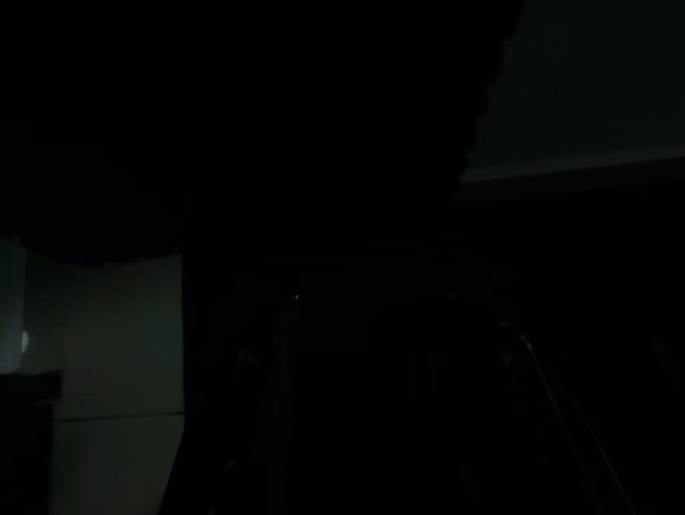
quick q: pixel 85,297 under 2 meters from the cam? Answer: yes
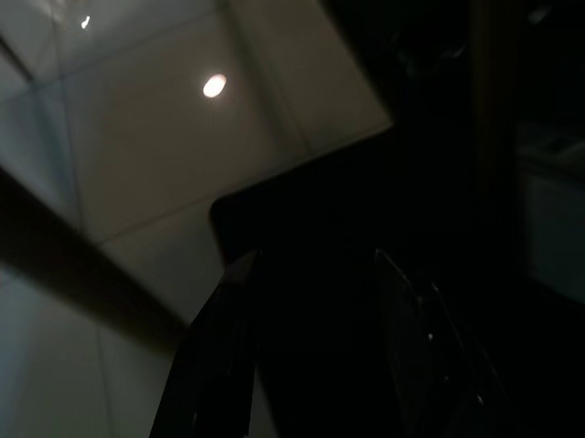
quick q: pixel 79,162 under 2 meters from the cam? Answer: yes
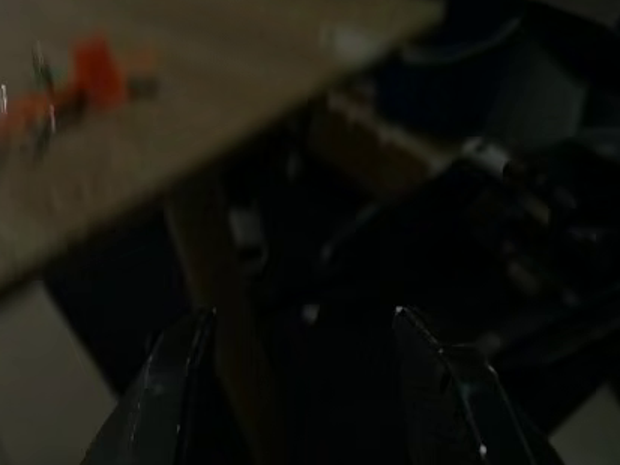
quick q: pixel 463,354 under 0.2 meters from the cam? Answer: yes
